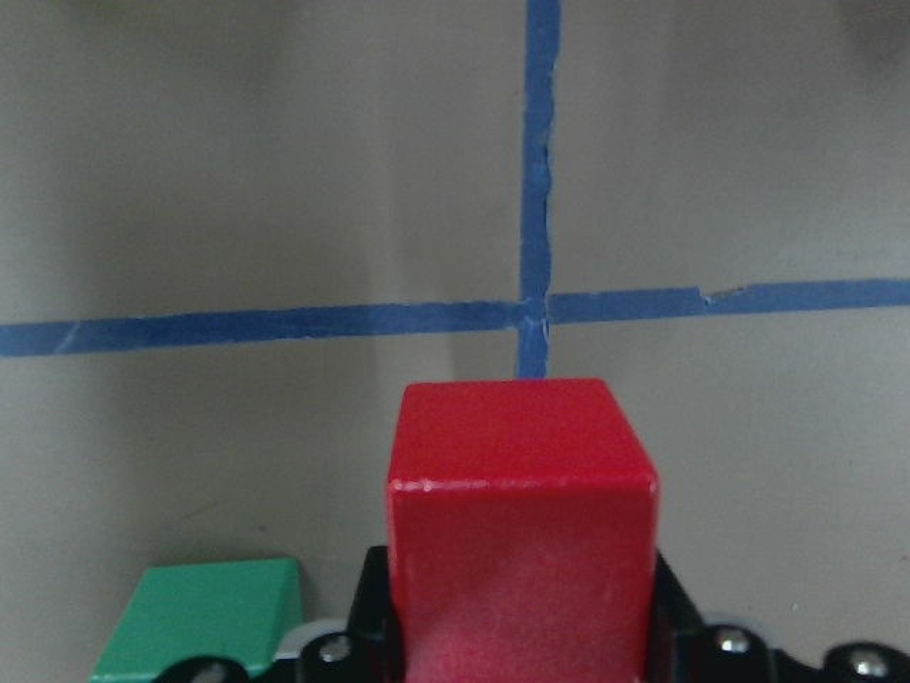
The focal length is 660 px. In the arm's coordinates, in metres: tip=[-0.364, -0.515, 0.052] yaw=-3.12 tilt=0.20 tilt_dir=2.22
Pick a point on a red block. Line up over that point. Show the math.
Red block: at (522, 483)
Going straight down, the gripper lands at: (473, 463)
Offset right in the picture ≈ -0.004 m
Offset up in the picture ≈ 0.044 m, ignoring height (the point only appears below the landing spot because of the viewpoint)
Picture right, in the arm's axes = (cos(yaw), sin(yaw)) = (cos(-3.12), sin(-3.12)) = (-1.000, -0.022)
Picture up, in the arm's axes = (-sin(yaw), cos(yaw)) = (0.022, -1.000)
Move = offset right · picture right + offset up · picture up = -0.004 · (-1.000, -0.022) + 0.044 · (0.022, -1.000) = (0.005, -0.044) m
Goal = tip + move = (-0.364, -0.515) + (0.005, -0.044) = (-0.359, -0.559) m
Distance to move = √(0.005² + (-0.044)²) = 0.044 m
Lined up before moving (within 0.02 m)? 0.044 ≥ 0.02, so no
